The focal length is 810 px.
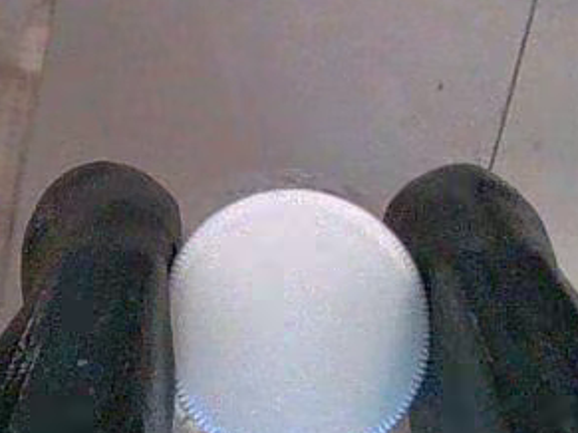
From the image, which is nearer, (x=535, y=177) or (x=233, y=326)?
(x=233, y=326)

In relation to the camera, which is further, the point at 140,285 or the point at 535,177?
the point at 535,177

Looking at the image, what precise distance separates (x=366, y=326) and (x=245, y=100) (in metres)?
0.57

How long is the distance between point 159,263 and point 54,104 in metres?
0.60

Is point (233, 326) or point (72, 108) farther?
point (72, 108)

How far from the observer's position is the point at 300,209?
88 mm

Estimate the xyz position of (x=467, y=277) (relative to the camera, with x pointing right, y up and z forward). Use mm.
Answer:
(17, -6, 78)

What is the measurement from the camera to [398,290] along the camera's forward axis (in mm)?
87

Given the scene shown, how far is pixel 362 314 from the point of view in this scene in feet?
0.28

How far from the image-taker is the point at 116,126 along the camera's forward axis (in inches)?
25.51

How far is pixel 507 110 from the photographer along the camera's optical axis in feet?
2.11

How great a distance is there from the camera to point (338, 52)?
63.3 cm

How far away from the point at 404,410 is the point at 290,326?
0.047ft

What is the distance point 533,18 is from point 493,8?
0.103 feet

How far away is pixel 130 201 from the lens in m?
0.09

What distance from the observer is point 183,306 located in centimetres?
8.5

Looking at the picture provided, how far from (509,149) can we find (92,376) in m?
0.62

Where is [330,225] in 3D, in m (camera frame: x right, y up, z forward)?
(0.004, -0.001, 0.088)

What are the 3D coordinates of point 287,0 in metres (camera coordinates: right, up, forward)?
(-0.002, 0.169, 0.626)

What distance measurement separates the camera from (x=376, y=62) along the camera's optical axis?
2.083 ft

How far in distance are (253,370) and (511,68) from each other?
59.4 centimetres
